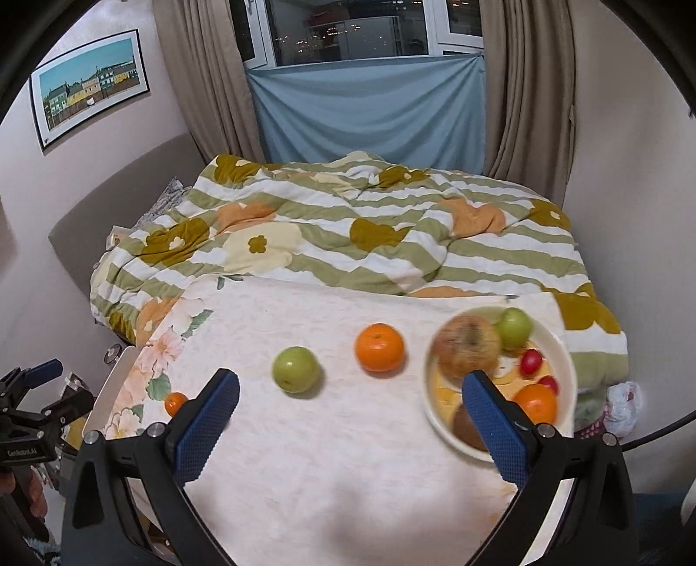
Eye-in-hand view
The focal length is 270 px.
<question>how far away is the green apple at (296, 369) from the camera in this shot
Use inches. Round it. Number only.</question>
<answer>11</answer>
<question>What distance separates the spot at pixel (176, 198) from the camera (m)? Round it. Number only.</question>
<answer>1.15</answer>
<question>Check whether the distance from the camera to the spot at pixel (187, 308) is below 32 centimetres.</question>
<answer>no</answer>
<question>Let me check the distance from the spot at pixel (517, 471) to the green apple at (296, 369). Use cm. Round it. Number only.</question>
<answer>25</answer>
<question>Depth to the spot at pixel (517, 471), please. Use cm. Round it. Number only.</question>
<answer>6</answer>
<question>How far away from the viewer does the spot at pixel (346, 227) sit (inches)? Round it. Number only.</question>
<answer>31</answer>
